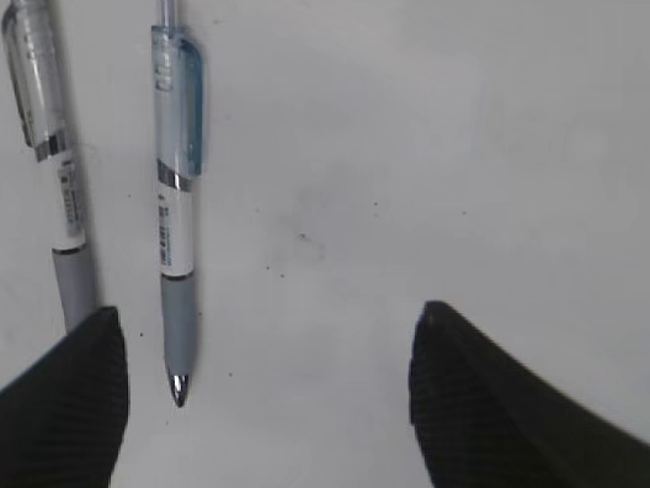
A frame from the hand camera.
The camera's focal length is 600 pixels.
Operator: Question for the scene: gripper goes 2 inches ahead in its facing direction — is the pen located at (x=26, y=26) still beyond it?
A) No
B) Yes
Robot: B)
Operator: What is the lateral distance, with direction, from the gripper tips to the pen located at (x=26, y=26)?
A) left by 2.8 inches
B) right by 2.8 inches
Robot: A)
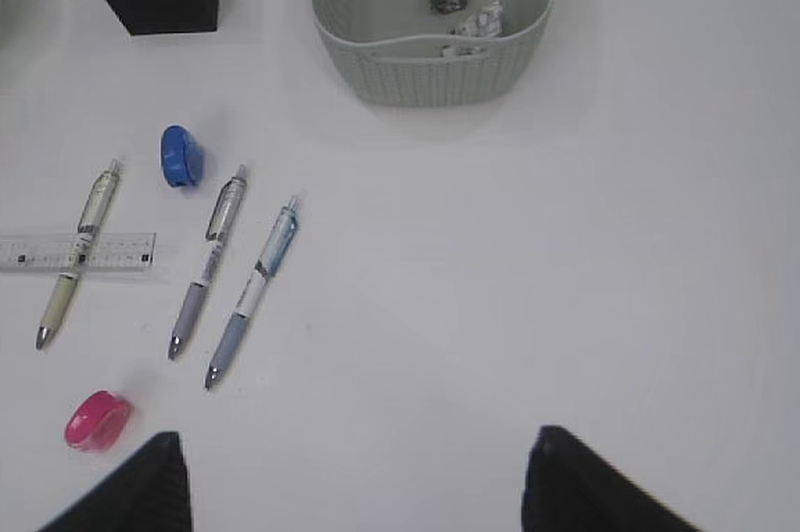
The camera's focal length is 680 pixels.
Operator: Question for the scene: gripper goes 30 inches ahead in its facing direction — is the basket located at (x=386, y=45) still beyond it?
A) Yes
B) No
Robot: B)
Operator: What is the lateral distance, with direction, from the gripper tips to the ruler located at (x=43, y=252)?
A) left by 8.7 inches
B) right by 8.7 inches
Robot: A)
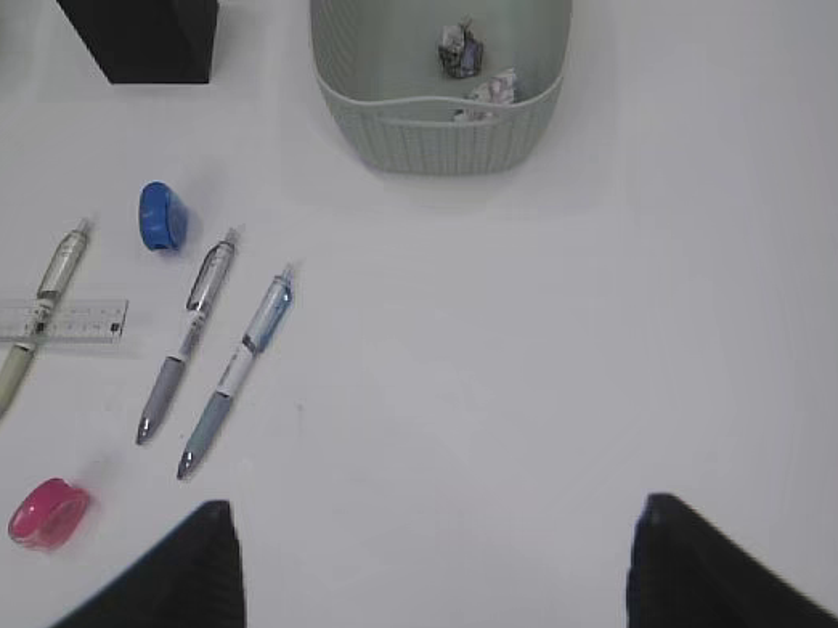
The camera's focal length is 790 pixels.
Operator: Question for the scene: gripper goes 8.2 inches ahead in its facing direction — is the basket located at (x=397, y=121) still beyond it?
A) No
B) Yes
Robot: B)
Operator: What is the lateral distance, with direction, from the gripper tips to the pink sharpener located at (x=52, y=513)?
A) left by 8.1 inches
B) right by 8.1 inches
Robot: A)
